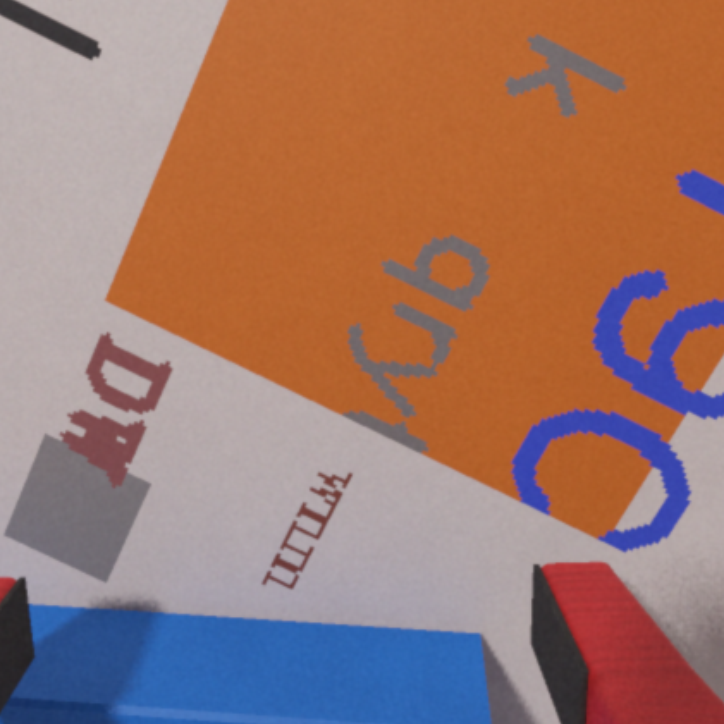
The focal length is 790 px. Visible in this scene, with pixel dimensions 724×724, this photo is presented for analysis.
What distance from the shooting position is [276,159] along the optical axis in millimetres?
111

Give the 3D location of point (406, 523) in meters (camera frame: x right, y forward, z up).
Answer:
(0.007, 0.125, -0.025)

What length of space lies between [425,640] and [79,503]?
5.9 centimetres

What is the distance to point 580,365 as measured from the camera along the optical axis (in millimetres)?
116

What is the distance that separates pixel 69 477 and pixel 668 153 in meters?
0.102

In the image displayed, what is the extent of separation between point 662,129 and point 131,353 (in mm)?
83

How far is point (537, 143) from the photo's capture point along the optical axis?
10.8 cm

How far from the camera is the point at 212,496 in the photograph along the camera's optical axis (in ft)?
0.413

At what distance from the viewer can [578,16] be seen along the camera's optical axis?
0.103 meters

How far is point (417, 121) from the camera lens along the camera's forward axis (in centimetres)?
10.8

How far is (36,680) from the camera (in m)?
0.115

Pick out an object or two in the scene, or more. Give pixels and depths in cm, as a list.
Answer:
- box (231, 714): 10.9 cm

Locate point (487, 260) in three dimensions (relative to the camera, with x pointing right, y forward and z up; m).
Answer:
(0.018, 0.113, 0.015)

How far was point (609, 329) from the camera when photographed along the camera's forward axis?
11.4 cm
